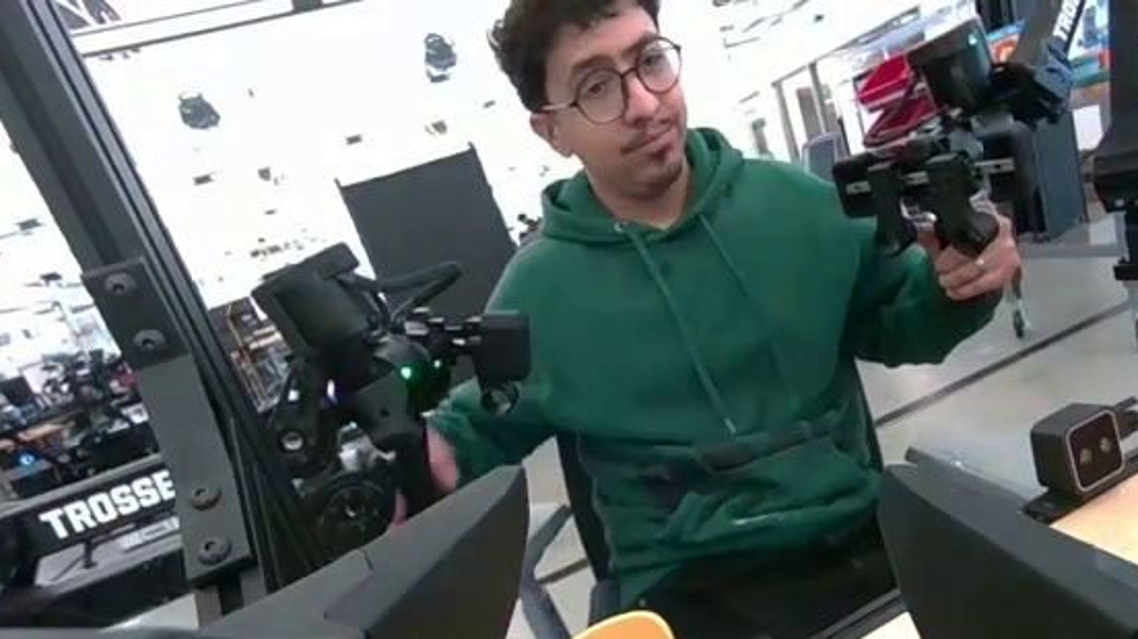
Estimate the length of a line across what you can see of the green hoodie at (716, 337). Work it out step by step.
Real size ≈ 39.3 cm
Edges: (604, 521), (815, 177)
Apparent size = sqrt((815 - 604)^2 + (521 - 177)^2) = 404 px
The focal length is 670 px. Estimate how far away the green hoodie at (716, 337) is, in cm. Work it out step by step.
Depth = focal length * real size / apparent size = 670 * 39.3 / 404 = 65.2 cm
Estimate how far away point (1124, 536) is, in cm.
38.9
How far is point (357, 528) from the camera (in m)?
0.465
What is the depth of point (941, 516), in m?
0.087
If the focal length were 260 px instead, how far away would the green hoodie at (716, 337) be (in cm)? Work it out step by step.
Depth = focal length * real size / apparent size = 260 * 39.3 / 404 = 25.3 cm
